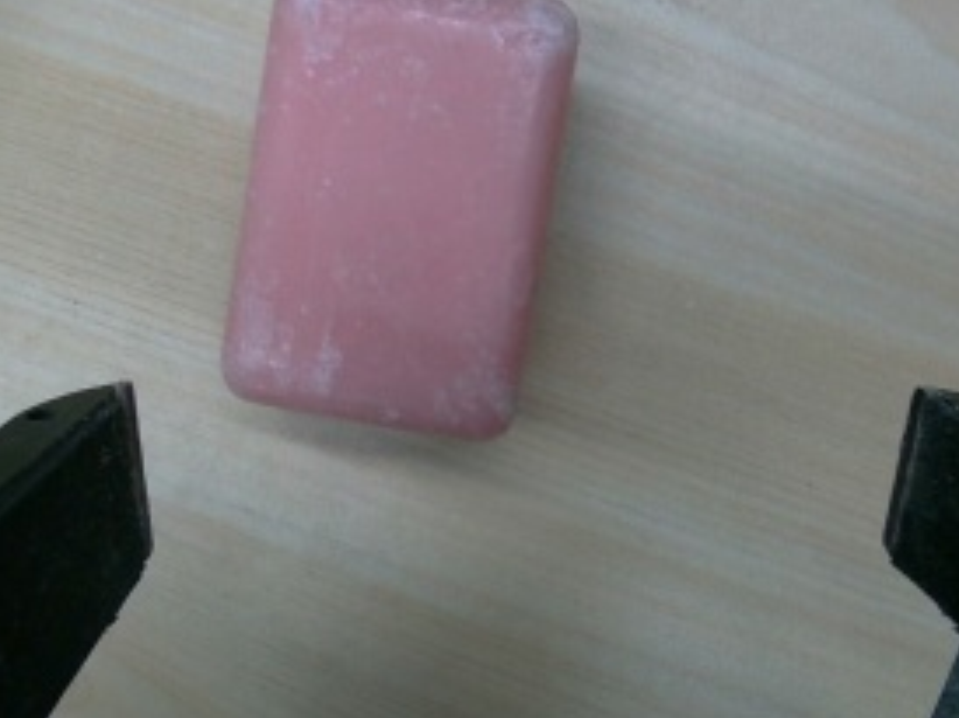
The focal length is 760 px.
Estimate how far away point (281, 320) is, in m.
0.13
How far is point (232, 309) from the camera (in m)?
0.13
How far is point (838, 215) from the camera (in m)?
0.15
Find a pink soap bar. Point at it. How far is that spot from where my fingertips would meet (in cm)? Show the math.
Where the fingertips would meet: at (506, 404), depth ≈ 11.2 cm
Pink soap bar: at (418, 64), depth ≈ 12.5 cm
Ahead = object depth - fingertip depth = 12.5 - 11.2 = 1.3 cm
Right of the fingertips ≈ -1.4 cm
Down from the fingertips ≈ -5.5 cm
Total distance = √(ahead² + right² + down²) = √(1.3² + (-1.4)² + (-5.5)²) = 5.8 cm
